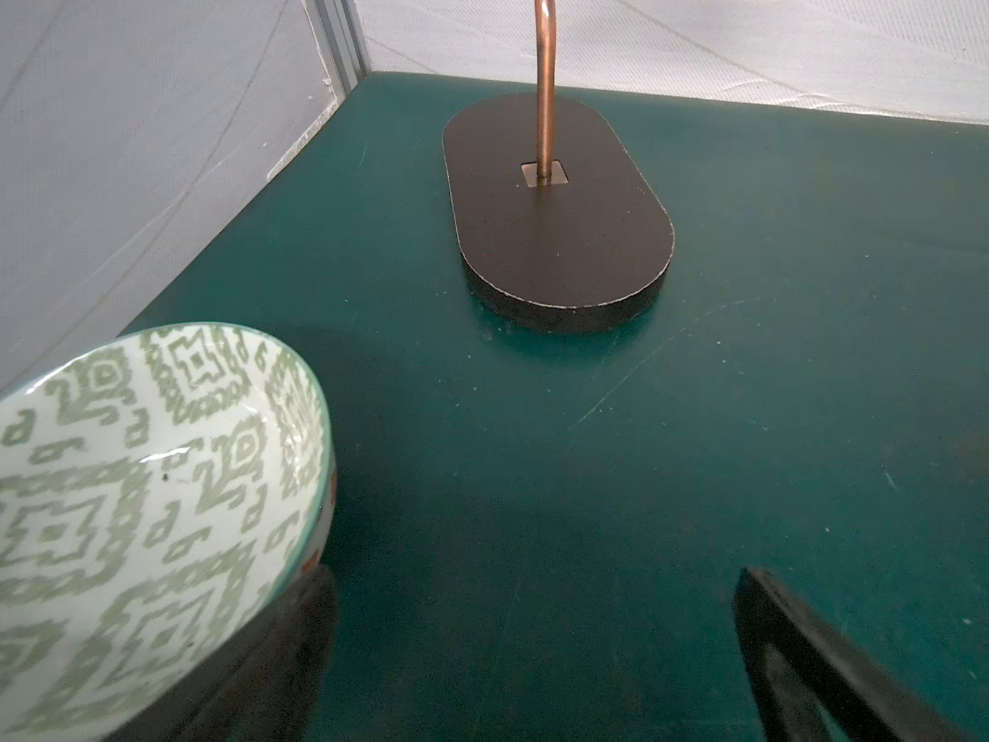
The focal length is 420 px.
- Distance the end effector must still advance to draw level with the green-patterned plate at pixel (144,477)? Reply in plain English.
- The forward offset of the green-patterned plate at pixel (144,477) from the gripper's fingertips along the gripper's pointing direction is 0.055 metres.
